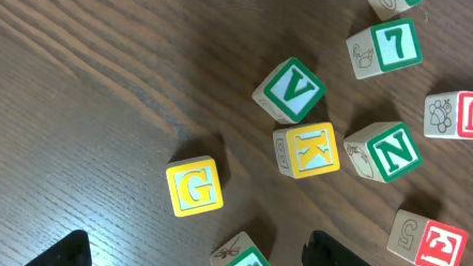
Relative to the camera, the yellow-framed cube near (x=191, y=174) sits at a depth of 208 mm.
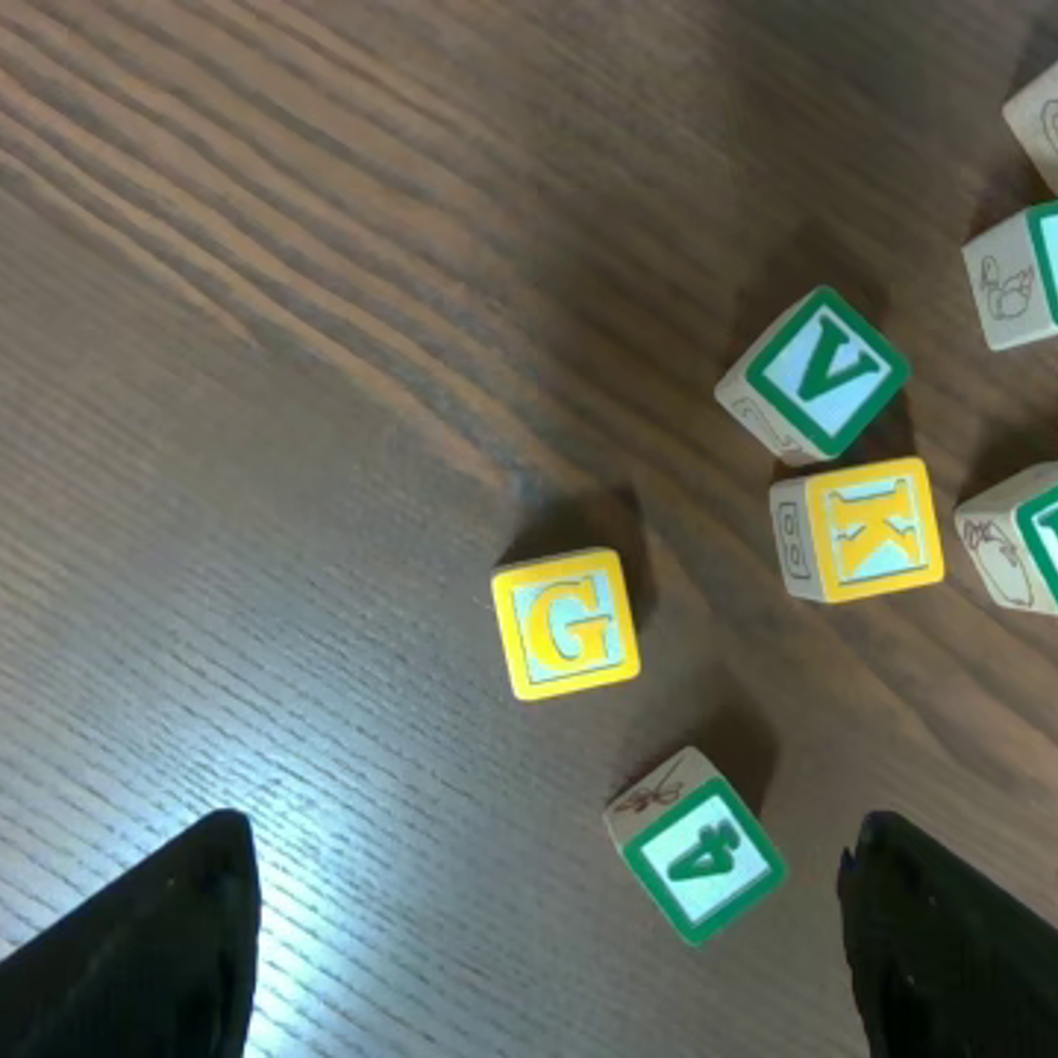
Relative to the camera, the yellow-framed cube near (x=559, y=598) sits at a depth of 219 mm.
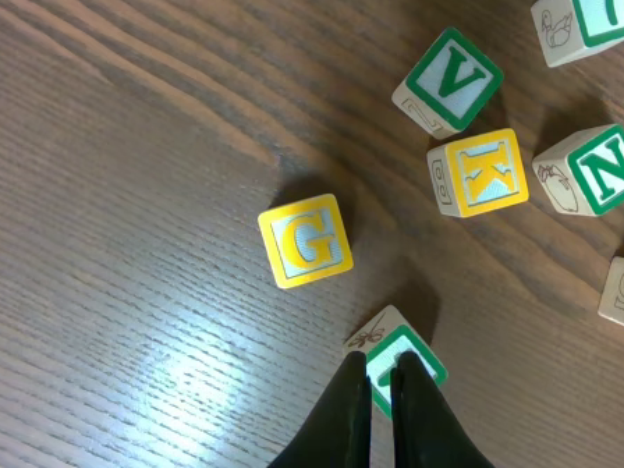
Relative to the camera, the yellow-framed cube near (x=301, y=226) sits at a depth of 170 mm.
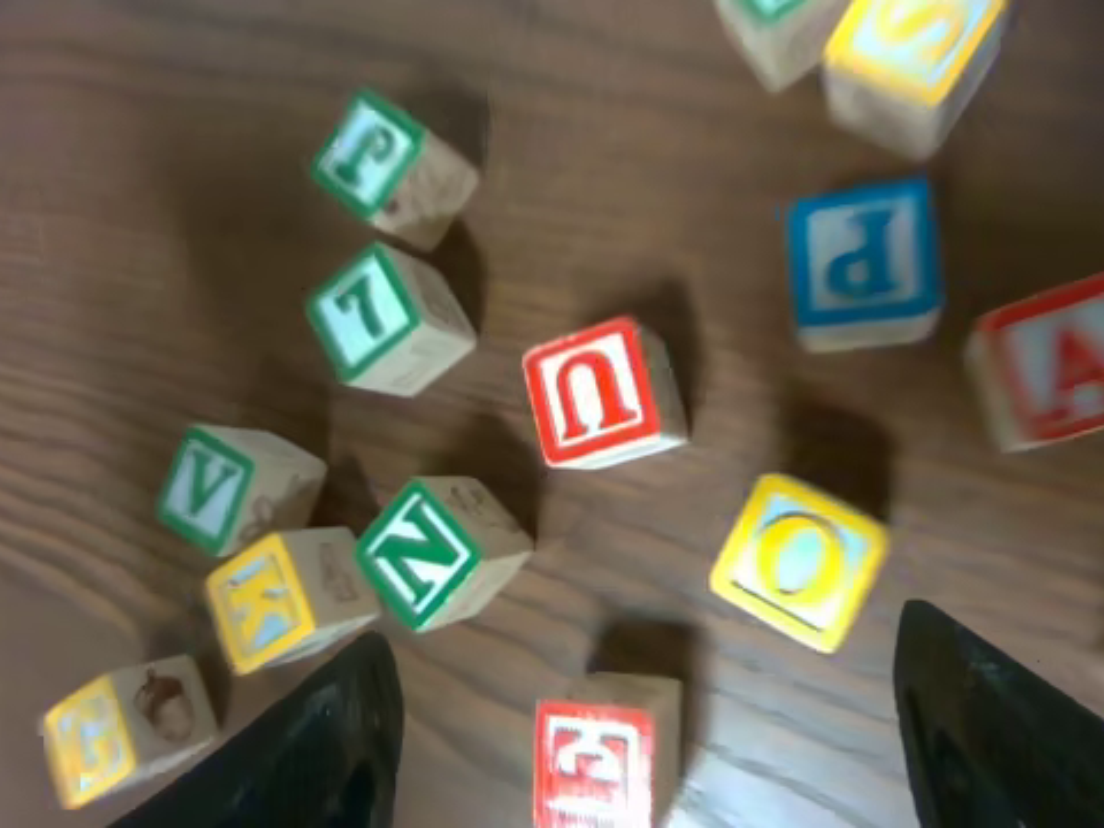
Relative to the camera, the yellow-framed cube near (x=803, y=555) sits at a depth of 160 mm.
